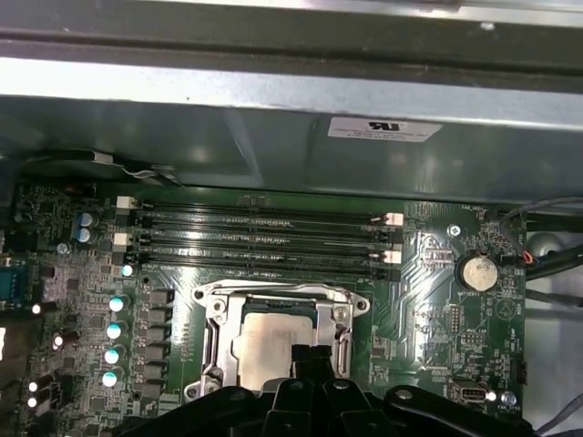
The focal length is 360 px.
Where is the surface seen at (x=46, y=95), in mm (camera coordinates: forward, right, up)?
(65, -44, 23)

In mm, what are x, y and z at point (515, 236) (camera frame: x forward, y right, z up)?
(211, 133, -8)

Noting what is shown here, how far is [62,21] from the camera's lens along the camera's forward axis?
0.211 ft

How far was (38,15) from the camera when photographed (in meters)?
0.064

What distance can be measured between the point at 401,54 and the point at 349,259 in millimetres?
154

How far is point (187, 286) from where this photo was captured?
20.9cm

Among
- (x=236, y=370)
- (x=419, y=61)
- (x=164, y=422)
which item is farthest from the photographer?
(x=236, y=370)

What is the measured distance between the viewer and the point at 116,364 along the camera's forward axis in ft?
0.676

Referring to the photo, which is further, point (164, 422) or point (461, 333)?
point (461, 333)

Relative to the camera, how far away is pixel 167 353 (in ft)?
0.674

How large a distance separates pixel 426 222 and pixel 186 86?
0.179m

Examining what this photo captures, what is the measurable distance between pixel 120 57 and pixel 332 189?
0.500 feet

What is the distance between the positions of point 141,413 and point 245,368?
0.066m

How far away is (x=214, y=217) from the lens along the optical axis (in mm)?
211

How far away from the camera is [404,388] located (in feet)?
0.366

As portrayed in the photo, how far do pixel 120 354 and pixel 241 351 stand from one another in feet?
0.228

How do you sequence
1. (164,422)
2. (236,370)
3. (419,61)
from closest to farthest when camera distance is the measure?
(419,61) → (164,422) → (236,370)

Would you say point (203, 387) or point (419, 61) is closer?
point (419, 61)

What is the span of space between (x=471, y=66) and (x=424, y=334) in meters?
0.177

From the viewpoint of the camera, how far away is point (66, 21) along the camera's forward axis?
6.4 cm

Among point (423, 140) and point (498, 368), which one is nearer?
point (423, 140)

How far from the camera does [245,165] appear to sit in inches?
6.39

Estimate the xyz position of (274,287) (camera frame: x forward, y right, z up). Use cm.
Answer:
(20.7, -0.8, -3.7)
